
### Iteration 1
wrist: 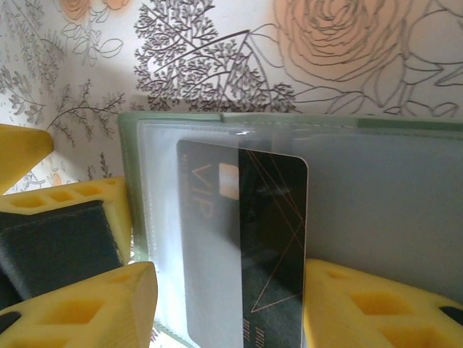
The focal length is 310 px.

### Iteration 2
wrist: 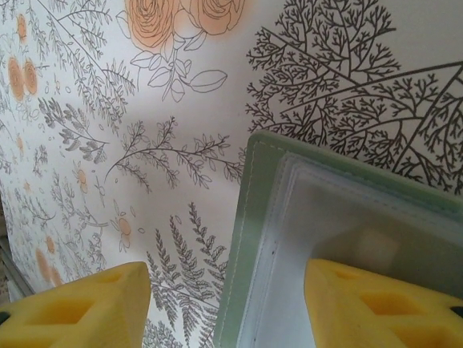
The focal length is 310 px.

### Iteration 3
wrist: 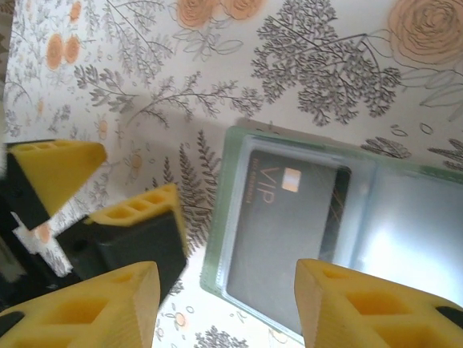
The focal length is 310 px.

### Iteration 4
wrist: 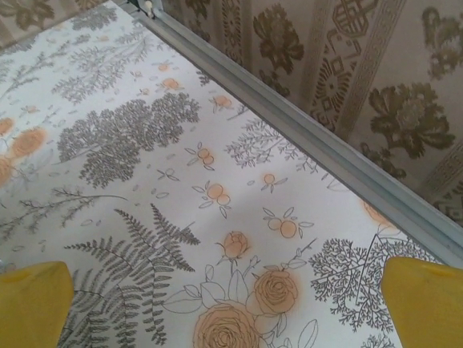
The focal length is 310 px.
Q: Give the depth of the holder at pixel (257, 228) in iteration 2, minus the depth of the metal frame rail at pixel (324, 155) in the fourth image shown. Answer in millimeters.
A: -162 millimeters
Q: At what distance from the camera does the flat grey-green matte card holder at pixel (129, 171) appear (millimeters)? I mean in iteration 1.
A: 144 millimeters
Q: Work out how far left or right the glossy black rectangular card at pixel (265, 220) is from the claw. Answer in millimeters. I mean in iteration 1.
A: 12 millimeters right
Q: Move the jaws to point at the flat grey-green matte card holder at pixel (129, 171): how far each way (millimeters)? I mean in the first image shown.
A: 44 millimeters left, then 4 millimeters up
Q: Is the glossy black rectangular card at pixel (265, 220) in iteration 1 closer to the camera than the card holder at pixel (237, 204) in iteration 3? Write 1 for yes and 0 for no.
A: 1
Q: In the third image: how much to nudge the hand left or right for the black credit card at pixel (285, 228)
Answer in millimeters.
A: 31 millimeters right
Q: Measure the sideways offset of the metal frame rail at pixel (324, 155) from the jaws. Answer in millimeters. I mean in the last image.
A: 87 millimeters right
